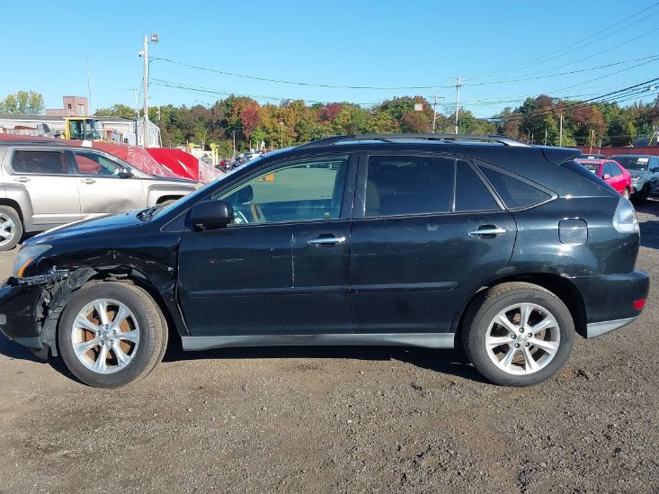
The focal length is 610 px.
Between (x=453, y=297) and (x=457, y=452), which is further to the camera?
(x=453, y=297)

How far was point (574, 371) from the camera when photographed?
4.93m

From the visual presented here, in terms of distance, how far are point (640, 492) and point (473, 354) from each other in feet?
4.99

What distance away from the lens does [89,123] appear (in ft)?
135

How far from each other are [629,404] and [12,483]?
13.1 feet

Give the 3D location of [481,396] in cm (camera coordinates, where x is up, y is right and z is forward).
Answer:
(-109, 111, 446)

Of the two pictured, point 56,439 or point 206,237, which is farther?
point 206,237

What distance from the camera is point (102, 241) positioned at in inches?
181

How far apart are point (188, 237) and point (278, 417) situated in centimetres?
148

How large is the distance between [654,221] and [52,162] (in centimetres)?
1387

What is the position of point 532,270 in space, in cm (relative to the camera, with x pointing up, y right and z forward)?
(-17, 150, 454)

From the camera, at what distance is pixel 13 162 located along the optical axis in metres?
10.5

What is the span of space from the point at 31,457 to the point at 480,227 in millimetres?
3346

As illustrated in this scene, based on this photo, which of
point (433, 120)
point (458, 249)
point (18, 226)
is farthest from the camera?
point (433, 120)

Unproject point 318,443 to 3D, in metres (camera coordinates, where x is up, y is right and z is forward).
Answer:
(-1.22, -0.07, 3.77)

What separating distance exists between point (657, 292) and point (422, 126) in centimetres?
4390

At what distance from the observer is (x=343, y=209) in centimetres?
460

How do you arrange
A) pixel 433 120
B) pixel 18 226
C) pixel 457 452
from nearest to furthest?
pixel 457 452
pixel 18 226
pixel 433 120

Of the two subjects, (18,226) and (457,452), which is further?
(18,226)

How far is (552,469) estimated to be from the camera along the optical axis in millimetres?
3472

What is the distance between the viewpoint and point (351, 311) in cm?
454

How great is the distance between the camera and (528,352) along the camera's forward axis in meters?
4.57

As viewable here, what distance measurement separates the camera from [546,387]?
462 cm
